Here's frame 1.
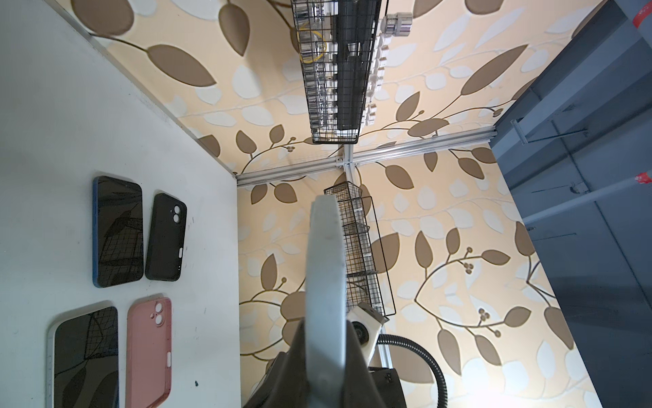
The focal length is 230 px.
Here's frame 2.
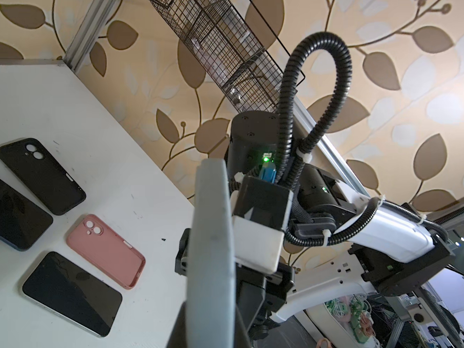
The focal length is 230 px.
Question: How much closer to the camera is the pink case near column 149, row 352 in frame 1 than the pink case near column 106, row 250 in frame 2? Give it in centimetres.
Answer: 9.2 cm

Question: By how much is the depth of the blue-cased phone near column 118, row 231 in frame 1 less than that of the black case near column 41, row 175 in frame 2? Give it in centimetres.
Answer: 9.8 cm

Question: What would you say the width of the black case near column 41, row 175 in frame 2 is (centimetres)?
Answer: 7.7 cm

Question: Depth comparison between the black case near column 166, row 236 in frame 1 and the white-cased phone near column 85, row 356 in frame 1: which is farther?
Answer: the black case

